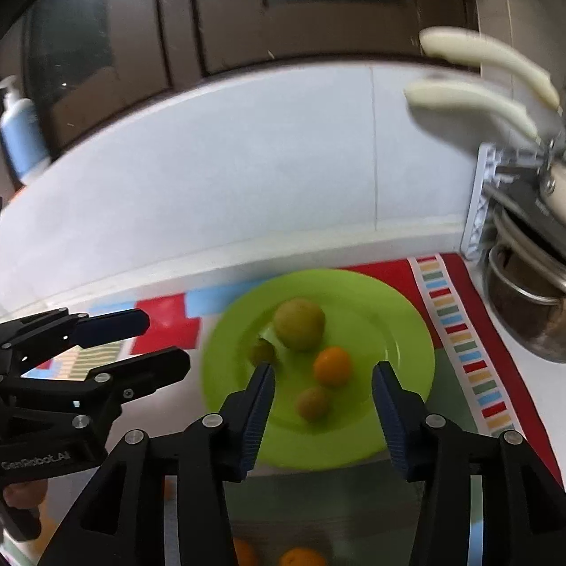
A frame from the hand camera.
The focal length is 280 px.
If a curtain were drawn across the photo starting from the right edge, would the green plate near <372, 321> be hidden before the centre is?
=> Yes.
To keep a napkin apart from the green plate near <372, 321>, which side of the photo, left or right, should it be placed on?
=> Left.
